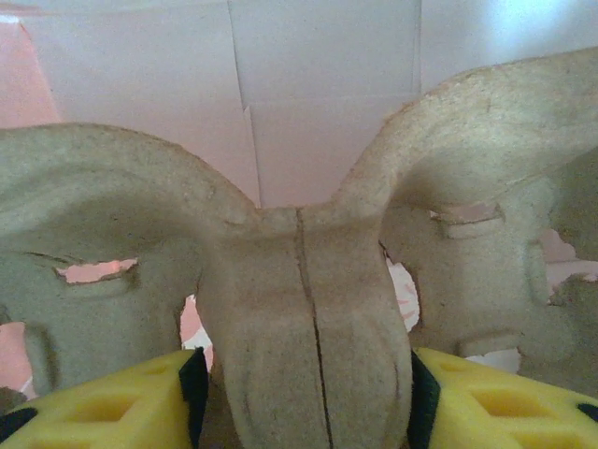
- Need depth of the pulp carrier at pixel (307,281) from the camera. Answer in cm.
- Approximately 6.7 cm.
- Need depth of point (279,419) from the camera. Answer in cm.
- Approximately 6.5 cm.
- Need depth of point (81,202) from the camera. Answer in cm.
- Approximately 6.8 cm.
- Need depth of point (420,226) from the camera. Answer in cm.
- Approximately 9.2 cm.
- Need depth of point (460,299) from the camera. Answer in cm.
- Approximately 9.5 cm.
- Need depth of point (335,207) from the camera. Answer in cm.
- Approximately 6.7 cm.
